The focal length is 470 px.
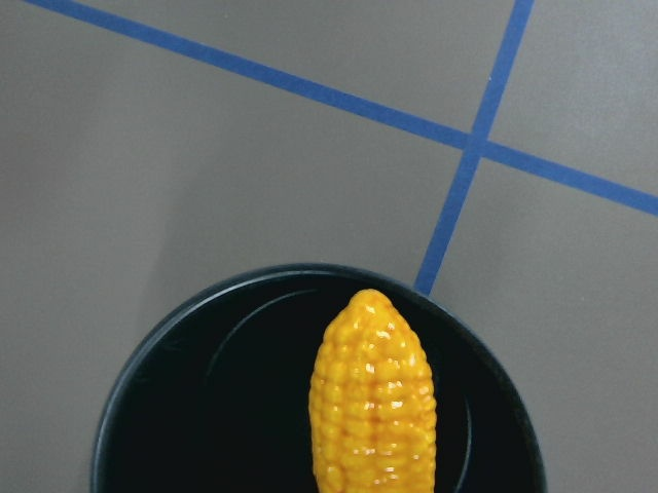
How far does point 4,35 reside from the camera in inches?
11.67

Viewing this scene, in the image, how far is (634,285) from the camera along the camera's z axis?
255mm

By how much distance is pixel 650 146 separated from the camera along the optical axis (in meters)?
0.258

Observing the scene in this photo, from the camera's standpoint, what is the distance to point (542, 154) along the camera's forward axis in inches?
10.36

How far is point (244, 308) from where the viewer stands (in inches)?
10.26

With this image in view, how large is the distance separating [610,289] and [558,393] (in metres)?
0.063

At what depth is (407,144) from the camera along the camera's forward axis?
270 millimetres

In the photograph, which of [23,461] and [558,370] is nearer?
[558,370]

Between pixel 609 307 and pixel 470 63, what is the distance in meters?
0.155

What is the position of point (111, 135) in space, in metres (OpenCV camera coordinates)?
(-0.131, -0.066, 0.286)

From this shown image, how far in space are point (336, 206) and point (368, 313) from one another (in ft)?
0.371

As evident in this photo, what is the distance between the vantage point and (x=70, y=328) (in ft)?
0.920

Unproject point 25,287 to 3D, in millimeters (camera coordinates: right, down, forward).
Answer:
(-183, 25, 284)

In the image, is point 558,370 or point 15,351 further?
point 15,351

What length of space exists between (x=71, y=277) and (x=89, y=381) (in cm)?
6.2

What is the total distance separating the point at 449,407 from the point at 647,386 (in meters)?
0.105

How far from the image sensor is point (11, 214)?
28.8cm

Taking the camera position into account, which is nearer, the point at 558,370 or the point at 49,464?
the point at 558,370

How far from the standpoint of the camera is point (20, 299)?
284 mm

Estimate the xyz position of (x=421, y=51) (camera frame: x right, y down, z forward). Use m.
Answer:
(0.053, -0.111, 0.272)

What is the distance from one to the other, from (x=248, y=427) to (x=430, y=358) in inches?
4.18
